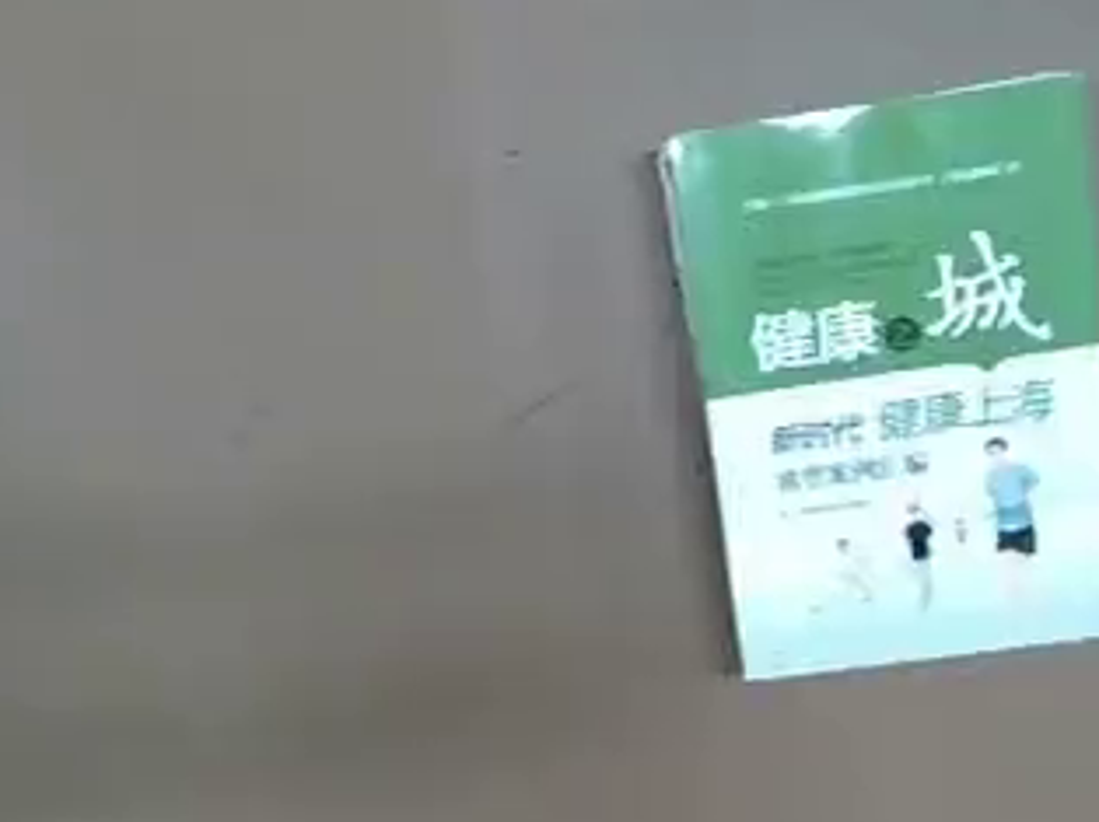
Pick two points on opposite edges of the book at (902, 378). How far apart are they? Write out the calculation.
Real size ≈ 23.8 cm
Endpoints: (869, 106), (937, 655)
Size in the image = √((937 - 869)² + (655 - 106)²) = 553 px
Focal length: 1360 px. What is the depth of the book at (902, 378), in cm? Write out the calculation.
Depth = focal length × real size / size in the image = 1360 × 23.8 / 553 = 58.5 cm
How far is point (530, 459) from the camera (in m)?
0.63
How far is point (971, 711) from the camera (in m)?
0.64
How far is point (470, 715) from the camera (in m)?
0.65
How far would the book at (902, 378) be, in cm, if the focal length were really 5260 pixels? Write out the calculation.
Depth = focal length × real size / size in the image = 5260 × 23.8 / 553 = 226.4 cm
